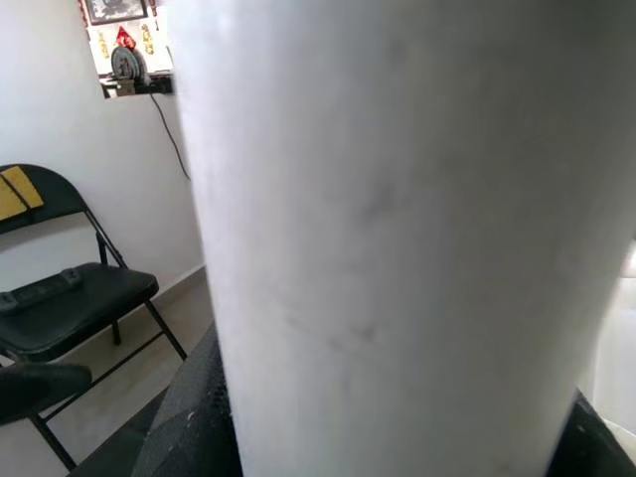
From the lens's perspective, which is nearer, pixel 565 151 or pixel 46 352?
pixel 565 151

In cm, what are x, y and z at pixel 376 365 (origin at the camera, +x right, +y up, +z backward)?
(0.8, -1.7, -5.3)

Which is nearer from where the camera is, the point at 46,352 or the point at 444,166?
the point at 444,166

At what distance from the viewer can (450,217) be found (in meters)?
0.045

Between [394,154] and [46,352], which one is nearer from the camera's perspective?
[394,154]

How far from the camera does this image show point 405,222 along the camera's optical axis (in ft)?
0.150

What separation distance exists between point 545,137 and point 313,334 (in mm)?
36

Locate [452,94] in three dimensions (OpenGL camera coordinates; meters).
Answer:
(0.014, 0.014, -0.041)

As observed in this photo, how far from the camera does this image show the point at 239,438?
0.214 ft

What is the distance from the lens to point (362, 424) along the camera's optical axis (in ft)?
0.185

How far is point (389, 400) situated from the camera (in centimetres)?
5.5

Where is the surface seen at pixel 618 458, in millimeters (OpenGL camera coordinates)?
(46, -34, -61)

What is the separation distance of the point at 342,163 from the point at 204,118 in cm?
1.9

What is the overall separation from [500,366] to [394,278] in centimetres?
2.0

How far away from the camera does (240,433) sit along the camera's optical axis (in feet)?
0.213

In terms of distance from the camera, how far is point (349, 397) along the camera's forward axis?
0.055 meters

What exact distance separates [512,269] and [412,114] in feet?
0.073

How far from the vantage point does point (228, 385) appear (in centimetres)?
6.5

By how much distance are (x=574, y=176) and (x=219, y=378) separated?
0.193 feet

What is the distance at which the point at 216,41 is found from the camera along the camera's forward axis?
0.046 m
